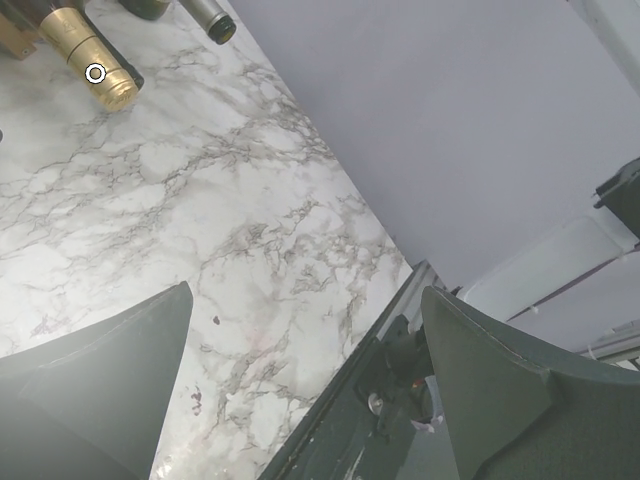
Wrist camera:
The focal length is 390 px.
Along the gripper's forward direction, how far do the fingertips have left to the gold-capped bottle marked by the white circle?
roughly 0.179 m
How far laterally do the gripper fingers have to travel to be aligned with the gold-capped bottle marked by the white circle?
left by 0.149 m
